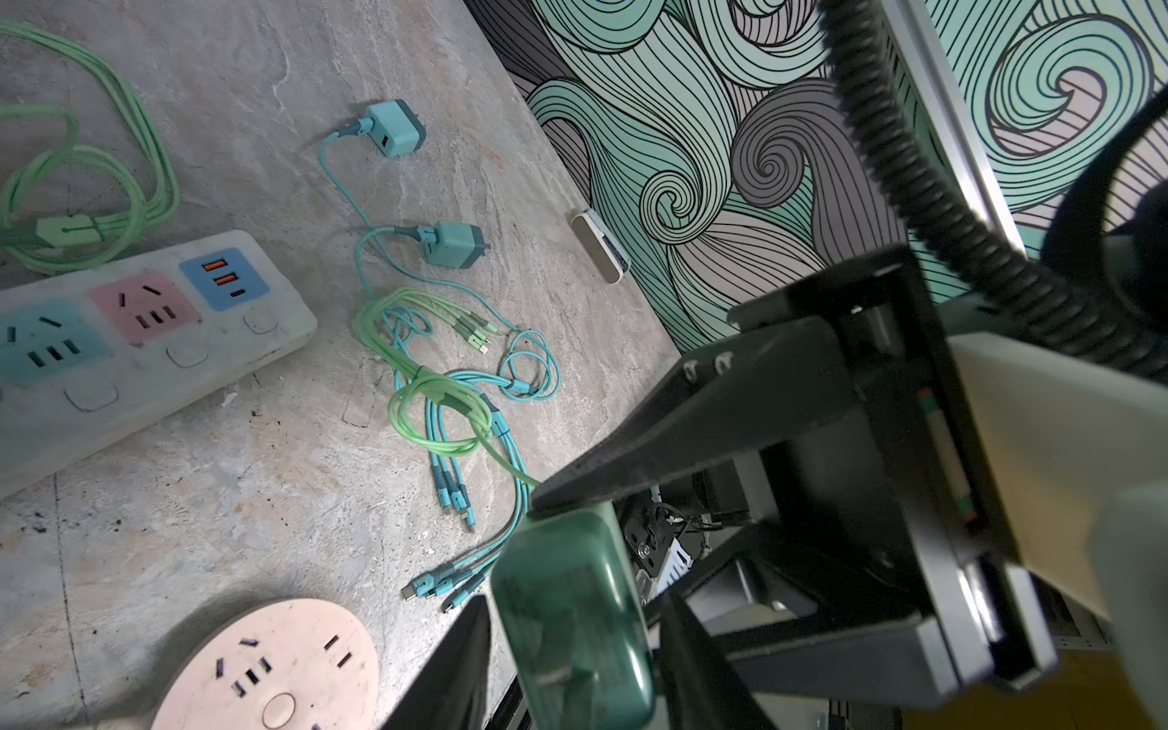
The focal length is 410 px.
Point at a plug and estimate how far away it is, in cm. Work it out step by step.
Location: (399, 132)
Edges: (373, 142), (413, 113)
Span in pixels = sqrt((413 - 373)^2 + (142 - 113)^2) = 49 px
Physical span: about 5.0 cm
Depth = focal length * physical span / span in pixels = 410 * 5.0 / 49 = 41.8 cm
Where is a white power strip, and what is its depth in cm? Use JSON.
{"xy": [123, 338], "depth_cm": 22.2}
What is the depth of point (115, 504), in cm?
22.0
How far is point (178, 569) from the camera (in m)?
0.23
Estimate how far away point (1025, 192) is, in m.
0.47
